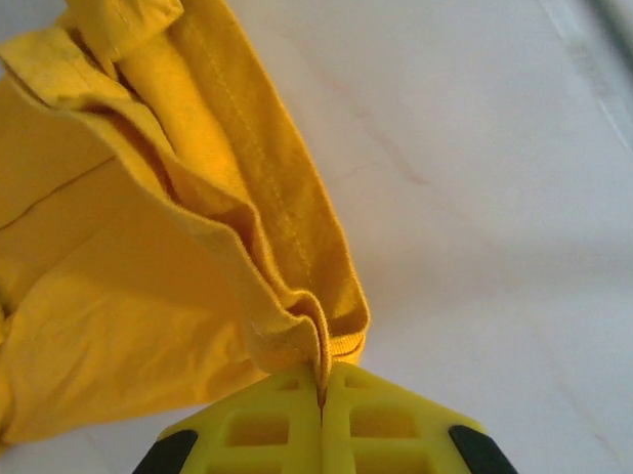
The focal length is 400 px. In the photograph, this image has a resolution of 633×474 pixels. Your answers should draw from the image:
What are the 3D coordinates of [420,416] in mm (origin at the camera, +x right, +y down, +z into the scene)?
(17, 30, 67)

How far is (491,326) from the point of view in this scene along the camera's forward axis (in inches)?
6.37

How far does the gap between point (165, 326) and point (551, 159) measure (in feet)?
0.728

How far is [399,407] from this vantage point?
2.79 inches

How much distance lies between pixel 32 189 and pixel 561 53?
0.969 ft

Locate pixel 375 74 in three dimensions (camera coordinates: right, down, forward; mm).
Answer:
(23, -62, 153)

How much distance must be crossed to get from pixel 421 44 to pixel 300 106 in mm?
54

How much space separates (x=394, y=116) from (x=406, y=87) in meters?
0.011

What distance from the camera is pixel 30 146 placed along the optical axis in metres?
0.248

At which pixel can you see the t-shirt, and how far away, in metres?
(143, 299), 0.250 metres

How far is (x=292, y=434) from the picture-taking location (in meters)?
0.063

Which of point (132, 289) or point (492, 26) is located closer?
point (492, 26)

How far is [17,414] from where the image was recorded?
1.184 ft

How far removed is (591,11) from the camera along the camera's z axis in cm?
12.0

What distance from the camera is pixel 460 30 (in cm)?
13.7

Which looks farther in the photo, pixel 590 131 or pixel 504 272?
pixel 504 272

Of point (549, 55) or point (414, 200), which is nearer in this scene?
point (549, 55)

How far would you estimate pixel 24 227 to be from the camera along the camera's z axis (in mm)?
278
